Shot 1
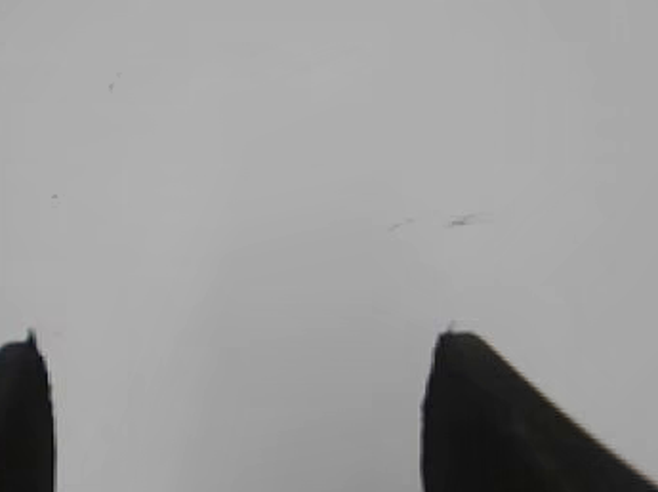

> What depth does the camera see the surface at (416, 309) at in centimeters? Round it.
37 cm
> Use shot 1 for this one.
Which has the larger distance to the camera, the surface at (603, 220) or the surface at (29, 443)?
the surface at (603, 220)
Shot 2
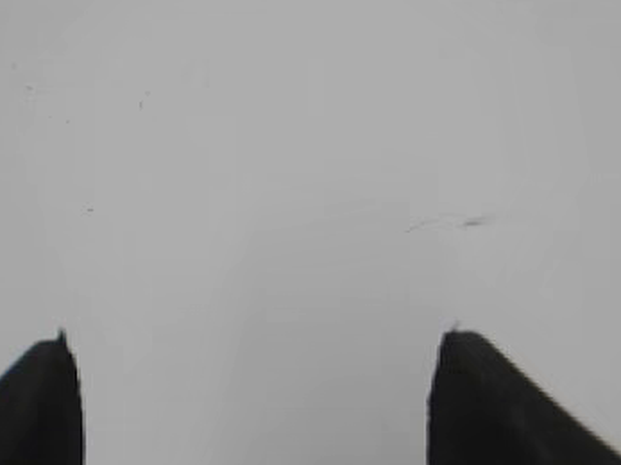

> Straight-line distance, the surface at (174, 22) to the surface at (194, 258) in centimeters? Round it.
14 cm
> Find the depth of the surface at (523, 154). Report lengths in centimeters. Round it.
41 cm
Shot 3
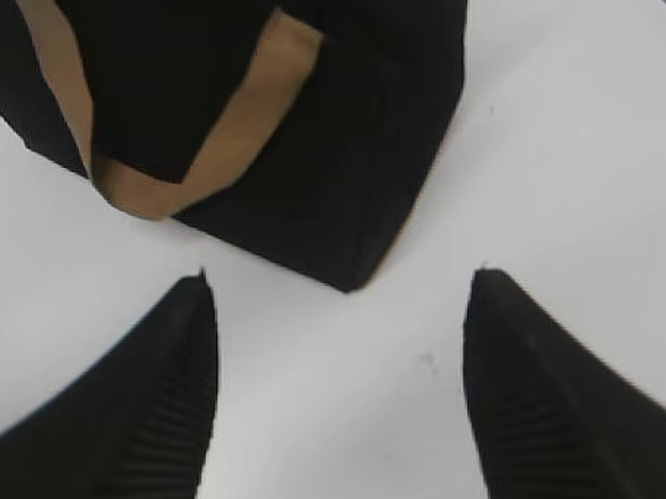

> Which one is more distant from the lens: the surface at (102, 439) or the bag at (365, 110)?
the bag at (365, 110)
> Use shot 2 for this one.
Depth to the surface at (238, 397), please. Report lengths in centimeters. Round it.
34 cm
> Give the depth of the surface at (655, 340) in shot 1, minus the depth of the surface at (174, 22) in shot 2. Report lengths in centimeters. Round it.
-8 cm
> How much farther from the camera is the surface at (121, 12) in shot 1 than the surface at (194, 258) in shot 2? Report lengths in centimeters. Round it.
6 cm
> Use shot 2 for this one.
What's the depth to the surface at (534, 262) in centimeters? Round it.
38 cm
